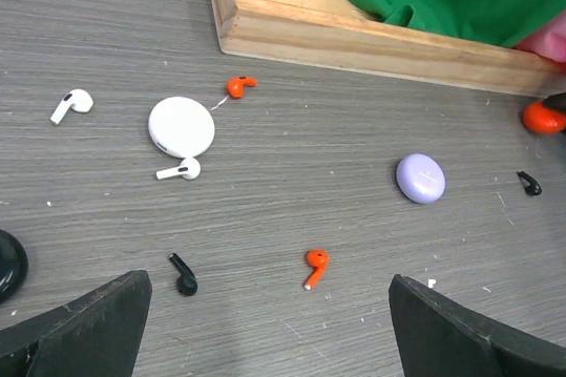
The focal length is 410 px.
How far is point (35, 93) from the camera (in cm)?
29.2
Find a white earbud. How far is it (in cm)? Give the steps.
Pixel: (77, 101)
Edges: (55, 111), (91, 96)
Size in pixels = √((91 − 55)² + (111 − 96)²) = 39 px
Real size ≈ 2.7 cm
Distance from the camera = focal length × real size / size in pixels = 410 × 2.7 / 39 = 28.4 cm
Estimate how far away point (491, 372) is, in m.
0.081
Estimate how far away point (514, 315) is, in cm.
38.3
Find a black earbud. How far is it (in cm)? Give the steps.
Pixel: (186, 285)
Edges: (176, 254), (190, 295)
Size in pixels = √((190 − 176)² + (295 − 254)²) = 43 px
Real size ≈ 3.1 cm
Distance from the camera = focal length × real size / size in pixels = 410 × 3.1 / 43 = 29.6 cm
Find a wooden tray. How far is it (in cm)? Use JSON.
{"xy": [300, 22], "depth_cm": 35.1}
